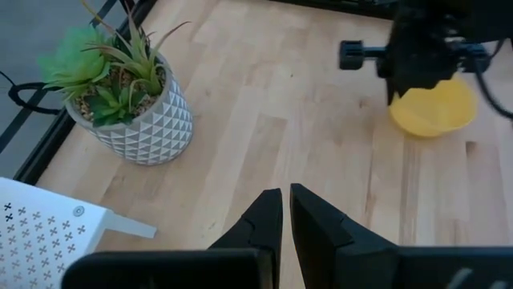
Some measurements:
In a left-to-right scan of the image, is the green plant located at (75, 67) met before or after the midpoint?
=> Before
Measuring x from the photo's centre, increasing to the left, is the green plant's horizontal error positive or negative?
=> Positive
